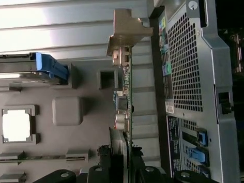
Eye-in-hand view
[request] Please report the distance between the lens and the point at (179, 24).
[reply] 258 mm
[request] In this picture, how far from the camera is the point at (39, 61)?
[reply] 178 mm
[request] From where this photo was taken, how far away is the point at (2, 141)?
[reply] 312 mm
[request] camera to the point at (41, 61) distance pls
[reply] 179 mm
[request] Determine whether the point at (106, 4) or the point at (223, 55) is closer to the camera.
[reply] The point at (223, 55)
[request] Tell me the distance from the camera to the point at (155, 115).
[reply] 352 mm
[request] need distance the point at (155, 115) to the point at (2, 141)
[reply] 254 mm
